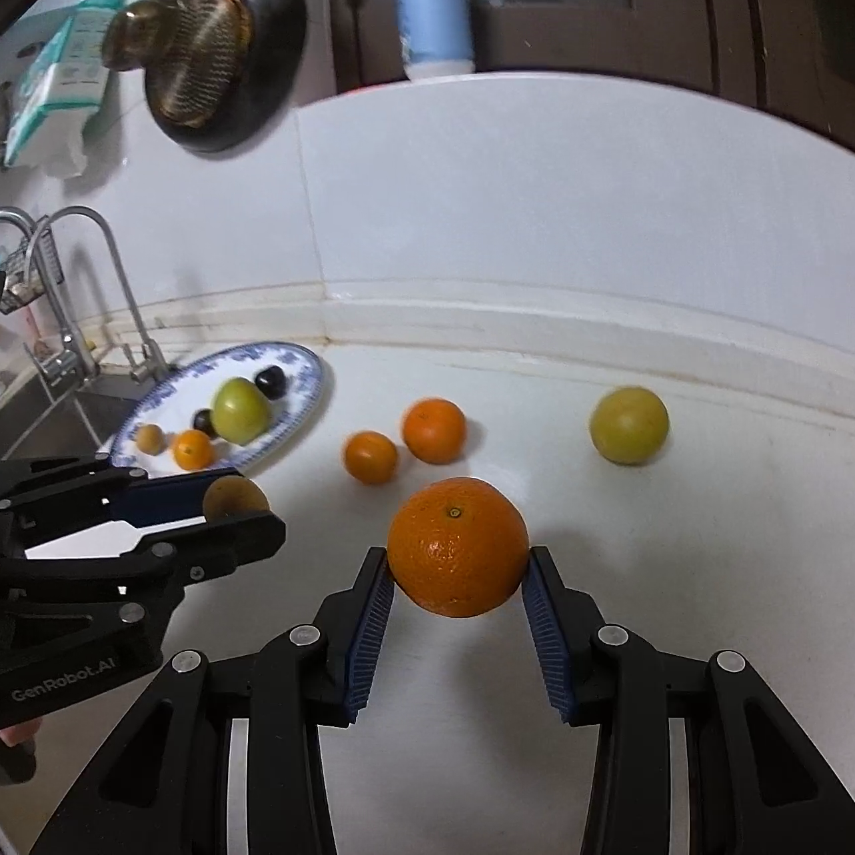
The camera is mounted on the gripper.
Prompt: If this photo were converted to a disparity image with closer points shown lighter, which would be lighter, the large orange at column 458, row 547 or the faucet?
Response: the large orange

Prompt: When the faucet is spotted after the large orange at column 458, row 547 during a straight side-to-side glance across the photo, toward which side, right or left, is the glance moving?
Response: left

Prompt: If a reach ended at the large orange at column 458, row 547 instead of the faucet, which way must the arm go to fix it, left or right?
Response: left

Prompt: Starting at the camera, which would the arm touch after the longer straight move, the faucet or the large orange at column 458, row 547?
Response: the faucet

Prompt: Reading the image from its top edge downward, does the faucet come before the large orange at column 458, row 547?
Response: yes

